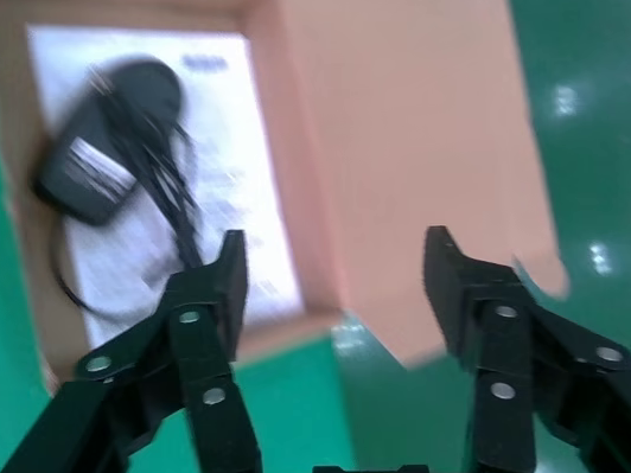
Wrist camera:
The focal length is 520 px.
Query: Judge whether point (408, 320) lies more than 20 inches away from the camera. Yes or no?
Result: no
Query: Distance, point (322, 40) to point (288, 190)? Answer in inches. Roughly is fine. Leave out the unit.
Result: 4
Query: Depth estimate for point (456, 106), please. Answer in inches. Roughly is fine. Leave out the unit.
Result: 16
Query: Is point (322, 40) out past 20 inches from the camera? Yes or no?
Result: no
Query: How far away from the viewer does point (370, 196) sit? Answer in inches. Roughly is fine. Leave out the unit.
Result: 14
